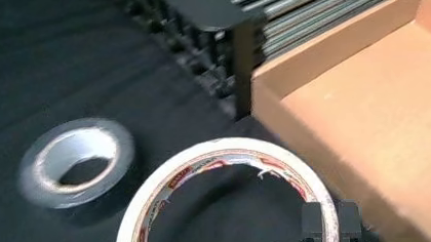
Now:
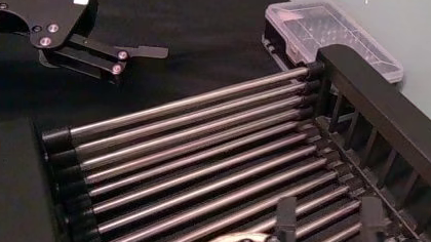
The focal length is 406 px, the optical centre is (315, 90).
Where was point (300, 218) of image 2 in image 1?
out of view
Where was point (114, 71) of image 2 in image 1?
out of view
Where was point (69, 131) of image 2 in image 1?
out of view
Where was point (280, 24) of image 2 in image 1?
out of view
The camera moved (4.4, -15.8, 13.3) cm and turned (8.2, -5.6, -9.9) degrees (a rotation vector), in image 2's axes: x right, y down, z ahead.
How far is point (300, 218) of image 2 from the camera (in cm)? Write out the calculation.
Match in image 1: out of view, so can't triangulate
Depth ≈ 30.8 cm
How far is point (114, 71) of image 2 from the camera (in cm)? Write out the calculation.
Match in image 1: out of view, so can't triangulate
Depth ≈ 24.9 cm
